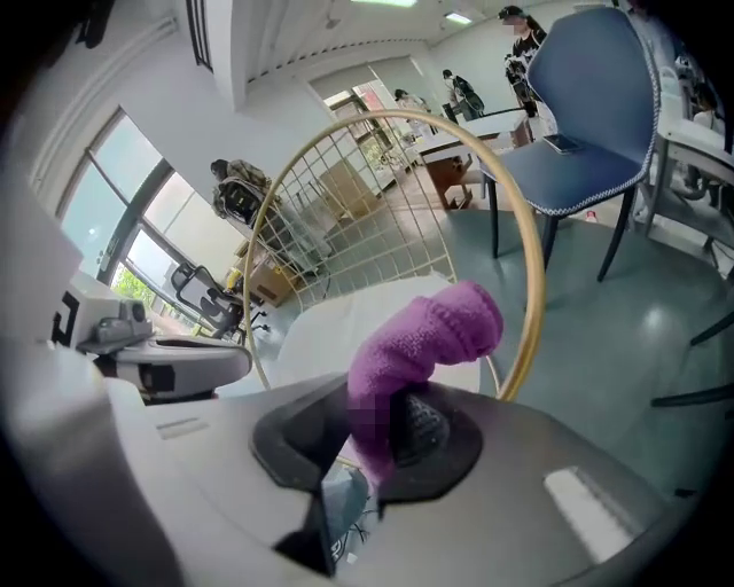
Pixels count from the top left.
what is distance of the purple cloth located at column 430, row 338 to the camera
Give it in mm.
Depth: 70 mm.
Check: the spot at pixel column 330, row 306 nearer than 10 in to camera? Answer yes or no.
no
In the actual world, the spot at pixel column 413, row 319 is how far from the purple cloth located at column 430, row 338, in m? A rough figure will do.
The distance is about 0.01 m.
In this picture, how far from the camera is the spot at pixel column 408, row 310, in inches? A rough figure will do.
Its depth is about 3 in.
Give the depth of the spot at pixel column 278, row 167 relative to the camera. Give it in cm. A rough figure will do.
Somewhere near 202 cm.
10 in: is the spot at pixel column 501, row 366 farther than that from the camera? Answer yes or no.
yes
